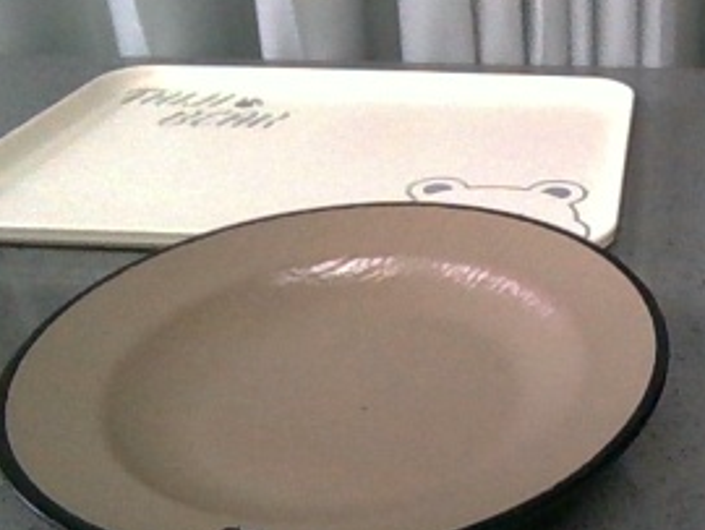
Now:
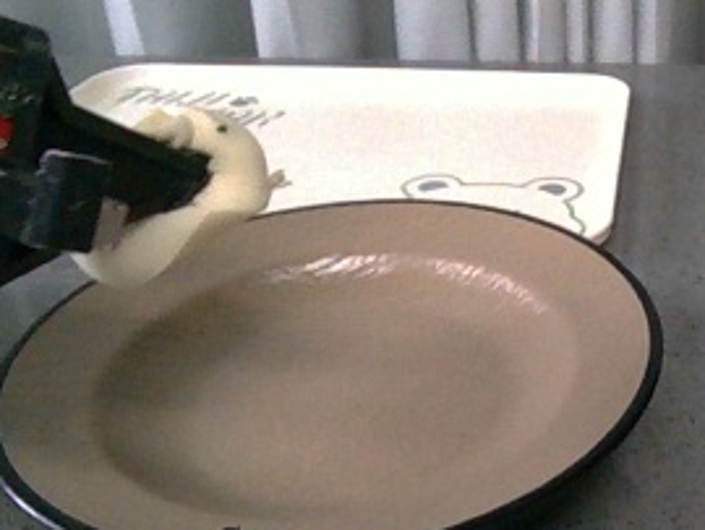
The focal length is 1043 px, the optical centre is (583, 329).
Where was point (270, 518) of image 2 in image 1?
[274, 520]
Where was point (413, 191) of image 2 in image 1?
[418, 194]
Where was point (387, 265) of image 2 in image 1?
[393, 267]
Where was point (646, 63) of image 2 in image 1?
[650, 67]
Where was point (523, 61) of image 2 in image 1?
[527, 64]
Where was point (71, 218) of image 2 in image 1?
moved
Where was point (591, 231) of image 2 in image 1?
[595, 234]
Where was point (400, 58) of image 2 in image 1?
[405, 60]
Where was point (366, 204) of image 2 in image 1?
[372, 206]
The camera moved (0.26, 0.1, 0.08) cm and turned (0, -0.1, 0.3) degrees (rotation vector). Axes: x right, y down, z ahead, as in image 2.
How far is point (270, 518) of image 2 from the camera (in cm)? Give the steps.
Same point in image 1: (274, 520)
Lens distortion: small
With the camera's turn undone = (274, 520) rotated by (0, 0.1, -0.3) degrees = (277, 522)
Shift in x = 277 - 270 = 7 px, too small to triangulate
Depth by eye ≈ 31.5 cm
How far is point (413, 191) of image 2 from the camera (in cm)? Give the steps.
Same point in image 1: (418, 194)
Lens distortion: small
With the camera's turn undone = (418, 194) rotated by (0, 0.1, -0.3) degrees = (419, 195)
Shift in x = 419 - 413 = 6 px, too small to triangulate
Depth by eye ≈ 57.8 cm
